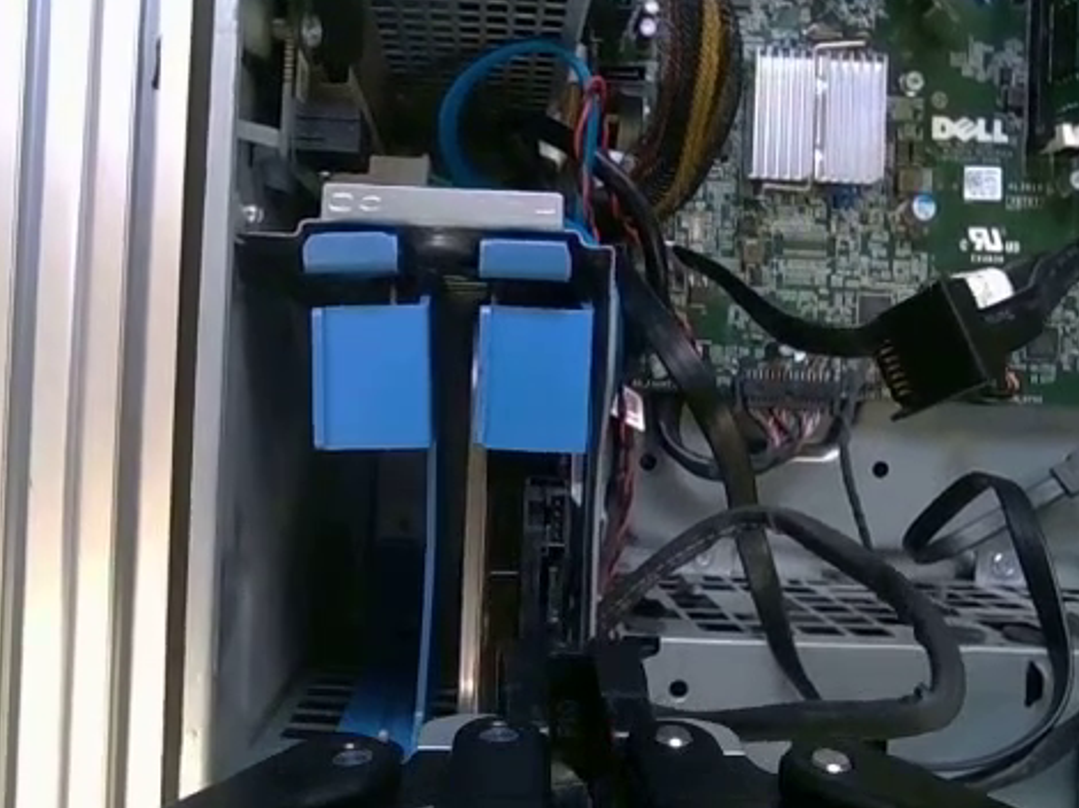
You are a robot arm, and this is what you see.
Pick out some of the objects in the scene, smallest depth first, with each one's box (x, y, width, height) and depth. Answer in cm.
1. black cable connector: [870, 280, 138, 135], 11.6 cm
2. black cable: [615, 257, 205, 441], 19.8 cm
3. blue cable: [436, 39, 156, 149], 22.8 cm
4. black cable: [902, 473, 172, 310], 23.6 cm
5. silver heat sink: [748, 48, 140, 138], 29.4 cm
6. black cable: [650, 395, 151, 87], 30.4 cm

